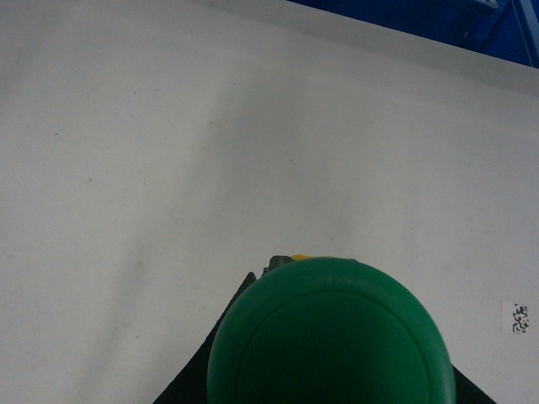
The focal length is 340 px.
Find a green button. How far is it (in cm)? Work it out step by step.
Location: (330, 337)
Opposite edges: (216, 330), (438, 330)
Size in the image = 438 - 216 = 222 px
Real size ≈ 4.2 cm
Distance = focal length × real size / size in the image = 340 × 4.2 / 222 = 6.4 cm
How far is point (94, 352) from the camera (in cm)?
17.8
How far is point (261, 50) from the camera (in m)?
0.283
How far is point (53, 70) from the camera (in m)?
0.250
